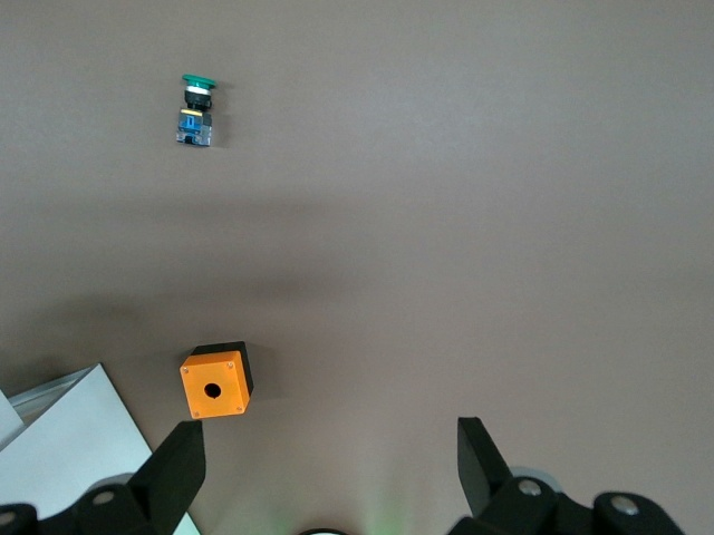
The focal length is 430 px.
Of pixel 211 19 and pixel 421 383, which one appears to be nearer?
pixel 211 19

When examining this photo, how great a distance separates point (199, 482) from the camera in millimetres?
148

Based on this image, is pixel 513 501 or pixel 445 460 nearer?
pixel 513 501

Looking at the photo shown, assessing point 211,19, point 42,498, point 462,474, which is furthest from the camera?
point 211,19

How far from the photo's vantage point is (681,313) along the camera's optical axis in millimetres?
623

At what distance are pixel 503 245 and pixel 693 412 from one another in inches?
16.48

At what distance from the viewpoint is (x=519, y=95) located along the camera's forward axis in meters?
0.542

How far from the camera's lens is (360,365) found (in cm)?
63.3

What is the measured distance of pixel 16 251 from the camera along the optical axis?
575 millimetres

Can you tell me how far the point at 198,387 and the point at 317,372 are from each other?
0.166 meters

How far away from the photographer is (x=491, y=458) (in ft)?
0.391

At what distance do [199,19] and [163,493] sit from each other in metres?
0.552

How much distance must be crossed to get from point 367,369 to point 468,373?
15.0 centimetres

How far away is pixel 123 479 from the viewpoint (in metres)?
0.568

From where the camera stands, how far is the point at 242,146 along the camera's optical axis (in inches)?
21.67

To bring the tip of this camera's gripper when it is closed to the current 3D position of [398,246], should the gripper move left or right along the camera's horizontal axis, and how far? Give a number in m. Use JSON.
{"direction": "right", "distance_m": 0.064}

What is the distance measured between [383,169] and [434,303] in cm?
19.9

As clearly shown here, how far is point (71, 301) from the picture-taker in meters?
0.596

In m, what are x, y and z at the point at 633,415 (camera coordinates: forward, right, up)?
(0.665, 0.425, -0.227)

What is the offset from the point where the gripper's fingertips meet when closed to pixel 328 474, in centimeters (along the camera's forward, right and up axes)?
(51.8, -3.9, -26.6)

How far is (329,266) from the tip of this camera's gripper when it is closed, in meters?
0.436

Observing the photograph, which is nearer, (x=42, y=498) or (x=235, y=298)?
(x=42, y=498)

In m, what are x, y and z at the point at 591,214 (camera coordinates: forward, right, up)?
(0.583, 0.315, 0.075)

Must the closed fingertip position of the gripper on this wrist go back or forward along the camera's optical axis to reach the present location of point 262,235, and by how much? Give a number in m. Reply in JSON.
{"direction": "forward", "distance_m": 0.417}

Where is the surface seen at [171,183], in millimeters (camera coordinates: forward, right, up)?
(560, -245, 112)

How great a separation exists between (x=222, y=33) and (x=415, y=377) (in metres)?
0.524

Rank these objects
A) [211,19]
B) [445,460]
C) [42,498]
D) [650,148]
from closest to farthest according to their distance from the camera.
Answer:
[42,498] → [211,19] → [650,148] → [445,460]
